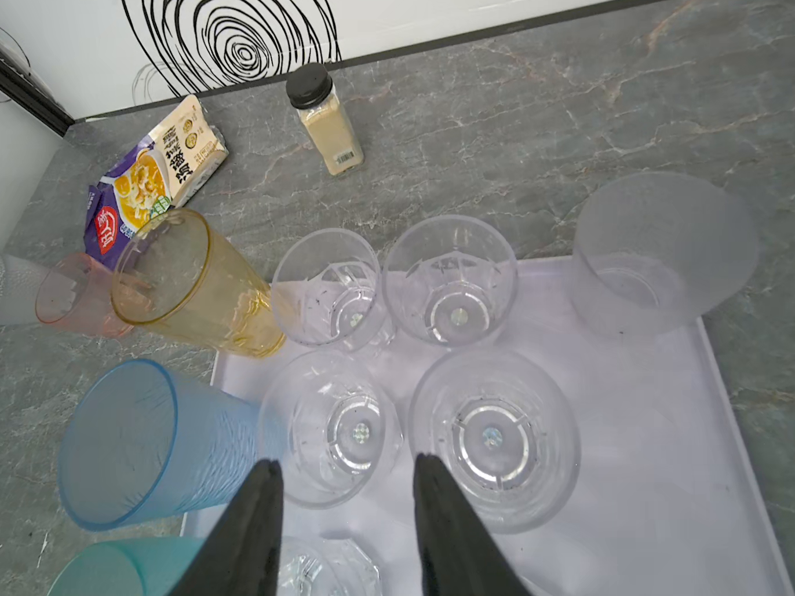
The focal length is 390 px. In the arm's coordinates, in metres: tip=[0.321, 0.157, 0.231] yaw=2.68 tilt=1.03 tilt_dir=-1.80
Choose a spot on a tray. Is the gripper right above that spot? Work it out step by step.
Tray: pixel (660, 529)
Spot straight below the gripper: (457, 484)
Gap right in the image ~ 0.113 m
Gap up in the image ~ -0.022 m
Image right, in the arm's axes = (cos(yaw), sin(yaw)) = (cos(2.68), sin(2.68)) = (-0.895, 0.445)
Image up, in the arm's axes = (-sin(yaw), cos(yaw)) = (-0.445, -0.895)
Move = gap right * image right + gap up * image up = 0.113 * (-0.895, 0.445) + (-0.022) * (-0.445, -0.895) = (-0.091, 0.070) m
New position = tip + move = (0.321, 0.157) + (-0.091, 0.070) = (0.230, 0.227) m
Length of the move = sqrt((-0.091)**2 + 0.070**2) = 0.115 m
Lined up (within 0.02 m)? 0.115 >= 0.02, so no
